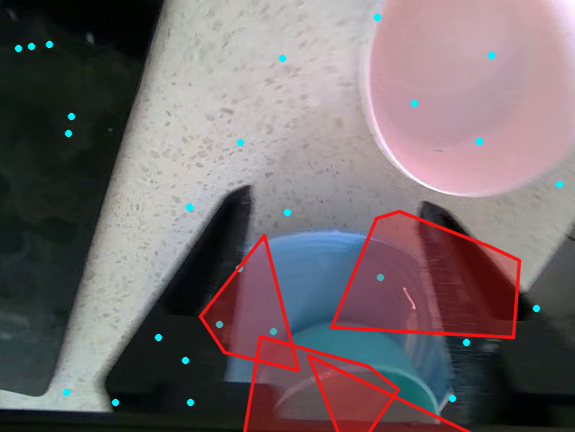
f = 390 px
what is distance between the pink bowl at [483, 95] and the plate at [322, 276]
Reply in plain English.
Best guess: 14.8 centimetres.
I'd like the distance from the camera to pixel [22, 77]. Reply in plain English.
Somewhere near 20.0 centimetres.
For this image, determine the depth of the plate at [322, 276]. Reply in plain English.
Close to 25.3 centimetres.
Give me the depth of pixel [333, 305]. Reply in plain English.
I'd estimate 26.0 centimetres.
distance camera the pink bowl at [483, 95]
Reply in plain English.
23.0 centimetres.
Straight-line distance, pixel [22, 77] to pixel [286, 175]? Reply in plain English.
About 14.6 centimetres, straight-line.
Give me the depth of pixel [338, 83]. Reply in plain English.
22.0 centimetres from the camera.
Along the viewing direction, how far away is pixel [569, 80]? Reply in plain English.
Estimated at 20.9 centimetres.
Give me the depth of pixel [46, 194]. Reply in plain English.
It's 22.0 centimetres away.
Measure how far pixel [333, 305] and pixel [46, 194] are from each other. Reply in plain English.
I get 18.5 centimetres.
